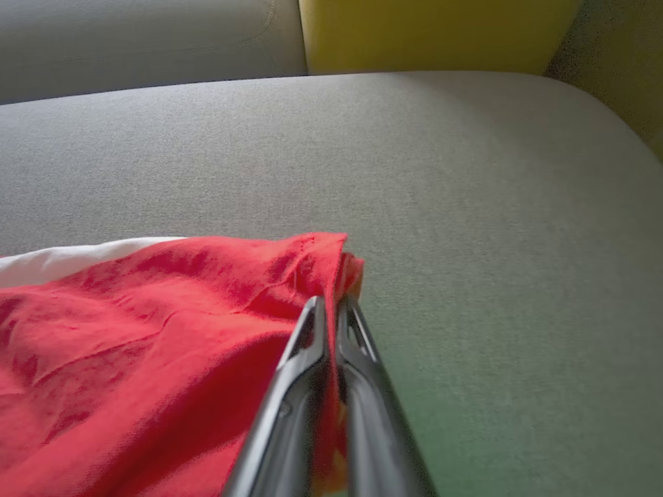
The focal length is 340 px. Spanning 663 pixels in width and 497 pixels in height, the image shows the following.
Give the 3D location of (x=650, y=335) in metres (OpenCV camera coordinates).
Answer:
(0.182, 0.049, 0.187)

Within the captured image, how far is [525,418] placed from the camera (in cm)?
16.5

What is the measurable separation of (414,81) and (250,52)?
0.792 feet

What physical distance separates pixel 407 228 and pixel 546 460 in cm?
14.7

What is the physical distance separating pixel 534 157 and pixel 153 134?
12.67 inches

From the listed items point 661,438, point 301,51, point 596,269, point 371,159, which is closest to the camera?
point 661,438

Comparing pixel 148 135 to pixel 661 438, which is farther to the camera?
pixel 148 135

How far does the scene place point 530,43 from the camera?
402 millimetres

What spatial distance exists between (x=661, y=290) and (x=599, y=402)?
9.1 cm

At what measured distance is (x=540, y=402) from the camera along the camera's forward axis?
0.552 ft

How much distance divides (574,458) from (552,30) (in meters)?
0.436

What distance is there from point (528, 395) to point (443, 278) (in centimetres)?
7.7

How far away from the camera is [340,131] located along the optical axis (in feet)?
0.973

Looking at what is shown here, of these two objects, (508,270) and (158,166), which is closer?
(508,270)

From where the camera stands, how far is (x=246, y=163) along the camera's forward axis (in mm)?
276

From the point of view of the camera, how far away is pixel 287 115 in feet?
1.026

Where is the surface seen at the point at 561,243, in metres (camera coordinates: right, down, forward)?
(0.149, -0.003, 0.222)

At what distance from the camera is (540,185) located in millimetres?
253

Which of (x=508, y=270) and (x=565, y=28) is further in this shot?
(x=565, y=28)

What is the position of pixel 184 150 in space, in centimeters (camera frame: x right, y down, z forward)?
(-12.4, -8.2, 29.0)

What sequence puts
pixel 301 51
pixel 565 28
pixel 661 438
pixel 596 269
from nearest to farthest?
1. pixel 661 438
2. pixel 596 269
3. pixel 565 28
4. pixel 301 51

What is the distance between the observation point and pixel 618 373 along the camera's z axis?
0.175m

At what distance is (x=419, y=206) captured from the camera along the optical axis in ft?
0.795
